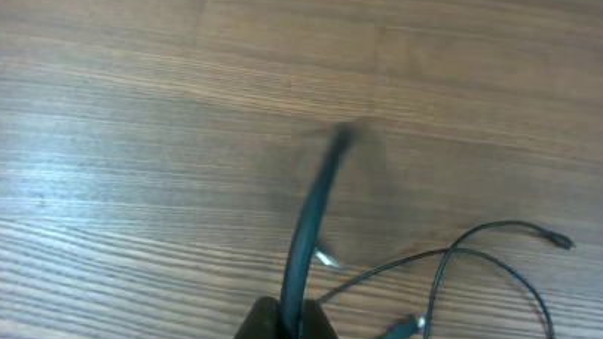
(1) how far away is point (180, 186) from the camera in this shot
Roughly is fine.
Solution: 39 centimeters
(2) Measure how far point (165, 106) and point (363, 48) are from each other. Roughly is fine.
Solution: 19 centimeters
(3) Do you think point (192, 284) or point (363, 48) is closer to the camera?
Solution: point (192, 284)
(4) From this vantage point, how far off is point (474, 174)? Roughly is fine.
Solution: 42 centimeters
(5) For this image, determine the depth of point (165, 106). Roughly is fine.
Solution: 41 centimeters
